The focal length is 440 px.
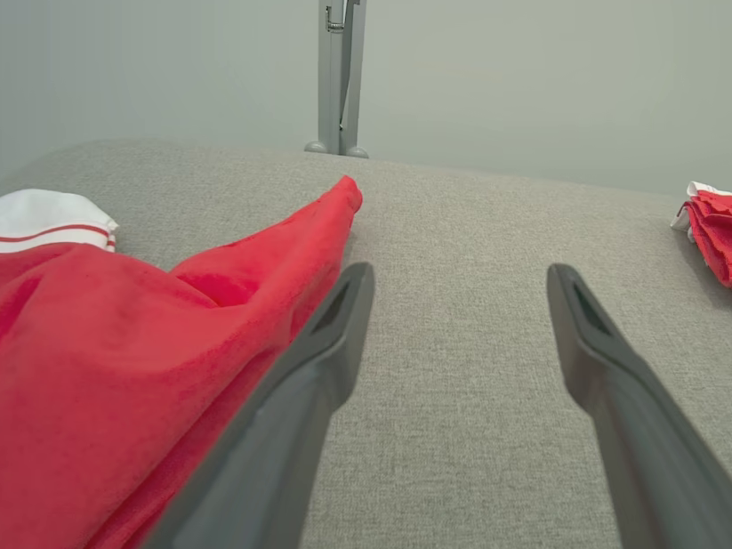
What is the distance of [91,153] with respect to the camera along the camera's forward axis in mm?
415

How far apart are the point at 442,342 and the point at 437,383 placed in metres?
0.026

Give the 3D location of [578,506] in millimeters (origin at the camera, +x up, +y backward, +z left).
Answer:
(-99, -174, -89)

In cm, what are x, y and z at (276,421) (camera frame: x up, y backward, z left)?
(-2.3, -7.2, 1.4)

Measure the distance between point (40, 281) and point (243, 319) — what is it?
7.9cm

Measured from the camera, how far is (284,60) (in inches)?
25.59

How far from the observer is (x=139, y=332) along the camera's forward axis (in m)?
0.178

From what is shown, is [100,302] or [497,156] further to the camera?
[497,156]

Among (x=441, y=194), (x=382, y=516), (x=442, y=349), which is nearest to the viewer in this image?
(x=382, y=516)

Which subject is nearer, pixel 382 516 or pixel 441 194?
pixel 382 516

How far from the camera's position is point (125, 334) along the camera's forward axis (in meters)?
0.172

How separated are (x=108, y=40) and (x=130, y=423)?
0.695 meters

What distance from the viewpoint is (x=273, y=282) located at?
0.629ft

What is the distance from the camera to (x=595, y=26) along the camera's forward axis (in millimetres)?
578

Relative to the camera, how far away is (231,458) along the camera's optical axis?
0.067 m

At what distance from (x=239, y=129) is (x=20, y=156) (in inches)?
14.24

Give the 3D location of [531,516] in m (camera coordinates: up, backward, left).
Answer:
(-0.100, -0.172, -0.067)

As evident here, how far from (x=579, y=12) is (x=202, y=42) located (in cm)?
54.6

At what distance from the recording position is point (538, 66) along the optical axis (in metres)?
0.622

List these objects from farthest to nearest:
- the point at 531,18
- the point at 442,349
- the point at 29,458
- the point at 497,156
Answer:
the point at 497,156
the point at 531,18
the point at 442,349
the point at 29,458

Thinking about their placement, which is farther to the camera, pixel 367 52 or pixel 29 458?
pixel 367 52

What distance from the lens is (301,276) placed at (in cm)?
19.9

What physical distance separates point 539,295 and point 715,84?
66.2 cm
